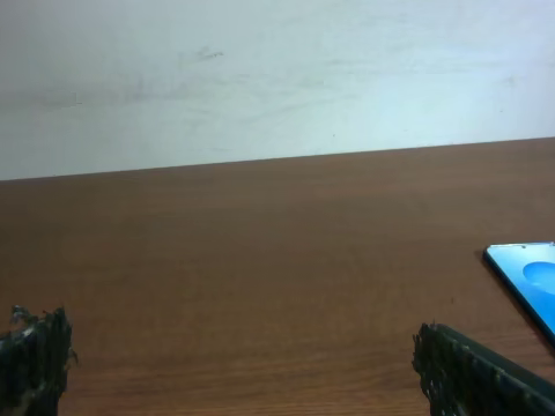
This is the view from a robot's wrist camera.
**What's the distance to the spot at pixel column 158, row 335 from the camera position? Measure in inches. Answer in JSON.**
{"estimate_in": 12.4}

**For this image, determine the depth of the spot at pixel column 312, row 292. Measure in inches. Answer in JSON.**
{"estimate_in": 14.0}

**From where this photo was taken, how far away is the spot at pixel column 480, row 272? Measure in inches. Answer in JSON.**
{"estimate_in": 14.6}

